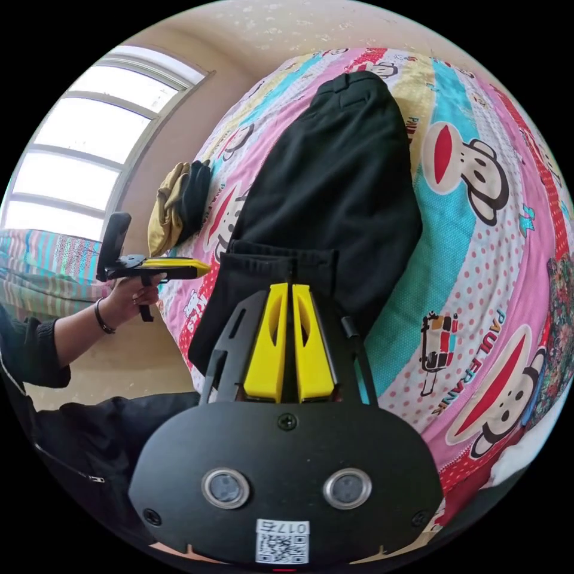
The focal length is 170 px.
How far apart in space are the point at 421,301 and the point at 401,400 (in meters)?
0.130

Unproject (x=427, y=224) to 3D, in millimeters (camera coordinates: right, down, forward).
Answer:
(184, -88, 158)

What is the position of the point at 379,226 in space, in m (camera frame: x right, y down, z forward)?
(0.105, -0.074, 0.161)

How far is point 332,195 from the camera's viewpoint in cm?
20.0

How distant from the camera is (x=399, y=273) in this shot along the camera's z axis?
15.2cm

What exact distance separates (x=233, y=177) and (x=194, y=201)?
136 mm

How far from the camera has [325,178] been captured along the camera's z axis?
0.199 m

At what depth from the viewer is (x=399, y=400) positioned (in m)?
0.157

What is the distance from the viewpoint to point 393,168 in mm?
149

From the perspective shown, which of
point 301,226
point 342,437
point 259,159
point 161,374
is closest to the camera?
point 342,437

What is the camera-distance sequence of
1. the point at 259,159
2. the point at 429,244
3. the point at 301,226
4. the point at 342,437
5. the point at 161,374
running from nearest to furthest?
1. the point at 342,437
2. the point at 429,244
3. the point at 301,226
4. the point at 259,159
5. the point at 161,374

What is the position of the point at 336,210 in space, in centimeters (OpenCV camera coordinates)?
(6.8, -10.9, 19.8)

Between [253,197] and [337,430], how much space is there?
0.351 meters

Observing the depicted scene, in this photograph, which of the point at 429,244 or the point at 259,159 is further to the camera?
the point at 259,159

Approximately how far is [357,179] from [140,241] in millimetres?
1538

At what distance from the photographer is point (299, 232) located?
23.8cm

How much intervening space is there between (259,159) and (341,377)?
0.477m

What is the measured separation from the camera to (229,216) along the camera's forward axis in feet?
1.234

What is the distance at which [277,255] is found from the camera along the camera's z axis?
0.254m

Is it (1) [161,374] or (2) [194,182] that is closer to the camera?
(2) [194,182]

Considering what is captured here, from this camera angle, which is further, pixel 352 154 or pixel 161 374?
pixel 161 374

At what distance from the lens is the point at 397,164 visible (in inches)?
5.82

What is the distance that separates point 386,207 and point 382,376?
0.207 metres
